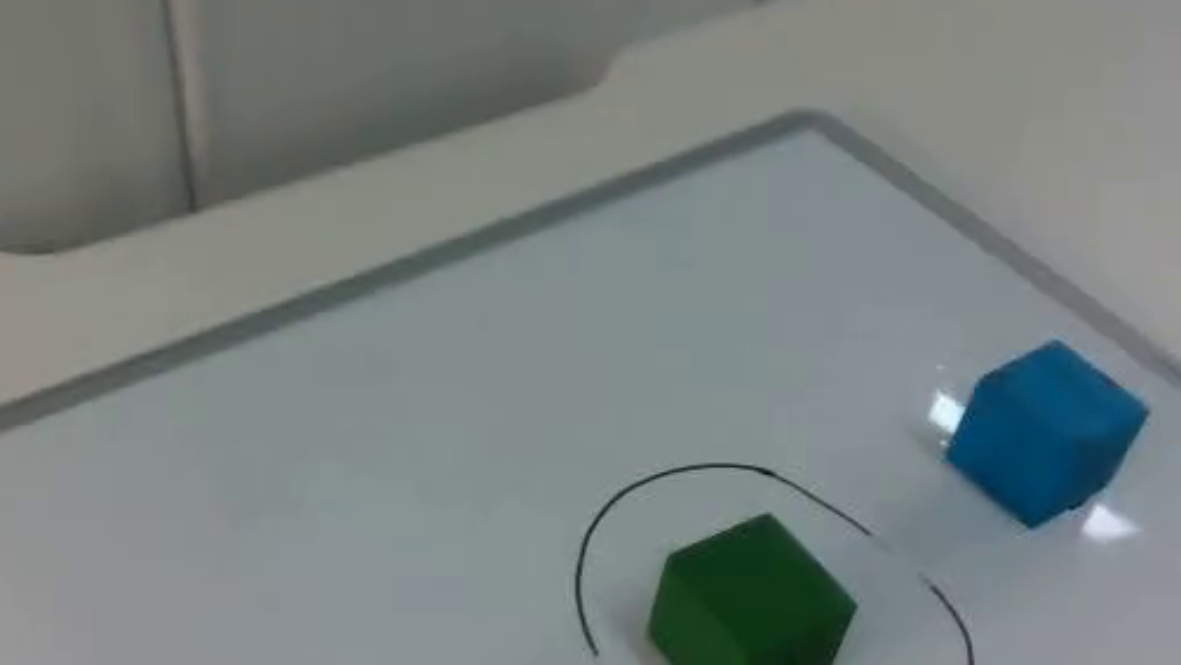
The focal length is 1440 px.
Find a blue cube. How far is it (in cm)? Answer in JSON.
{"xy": [1045, 435], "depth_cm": 57.7}
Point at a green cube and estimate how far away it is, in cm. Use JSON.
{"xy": [750, 619], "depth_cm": 50.1}
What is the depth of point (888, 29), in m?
0.91
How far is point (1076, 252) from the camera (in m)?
0.75
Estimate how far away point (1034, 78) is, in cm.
87.0
